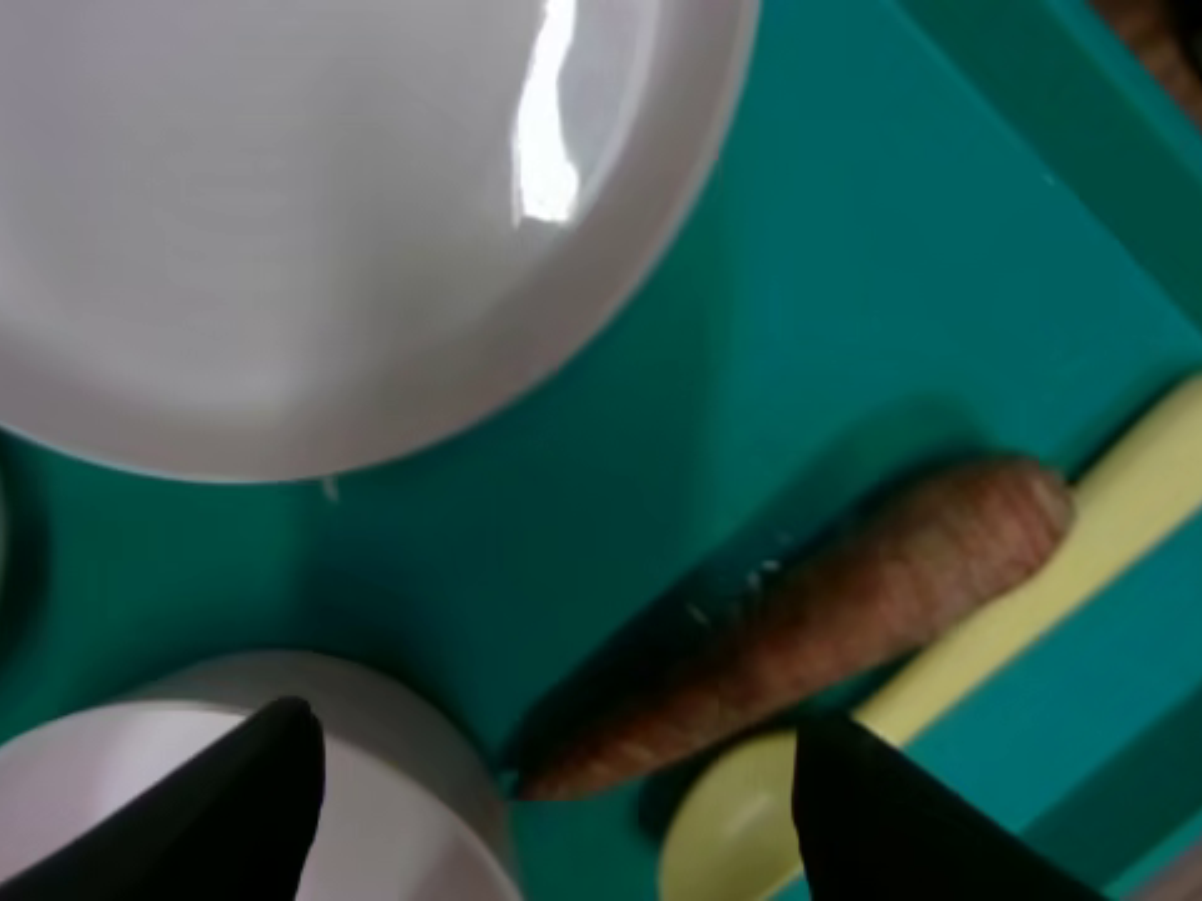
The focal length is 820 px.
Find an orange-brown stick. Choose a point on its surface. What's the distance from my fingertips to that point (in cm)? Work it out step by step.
Where the fingertips would meet: at (553, 740), depth ≈ 9.5 cm
Orange-brown stick: at (967, 534), depth ≈ 14.6 cm
Ahead = object depth − fingertip depth = 14.6 − 9.5 = 5.1 cm
Right of the fingertips ≈ 7.4 cm
Down from the fingertips ≈ -1.9 cm
Straight-line distance = √(ahead² + right² + down²) = √(5.1² + 7.4² + (-1.9)²) = 9.2 cm
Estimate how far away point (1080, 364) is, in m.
0.16
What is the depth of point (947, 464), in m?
0.17
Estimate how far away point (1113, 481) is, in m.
0.16
